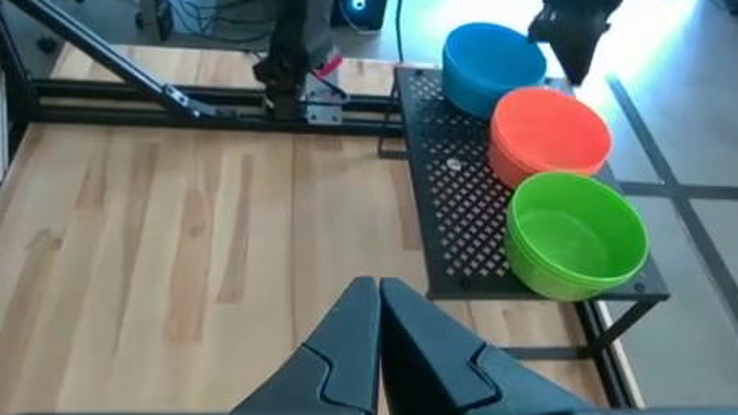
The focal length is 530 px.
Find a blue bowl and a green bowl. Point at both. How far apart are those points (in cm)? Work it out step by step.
Blue bowl: pixel (495, 64), depth: about 63.7 cm
Green bowl: pixel (574, 224), depth: about 51.5 cm
Difference across the image: about 19.7 cm
Depth difference = 63.7 - 51.5 = 12.2 cm
Total distance = sqrt(difference across the image^2 + depth difference^2) = sqrt(19.7^2 + 12.2^2) = 23.2 cm
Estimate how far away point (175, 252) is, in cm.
64.3
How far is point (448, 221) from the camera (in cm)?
52.1
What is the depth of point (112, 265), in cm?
62.2
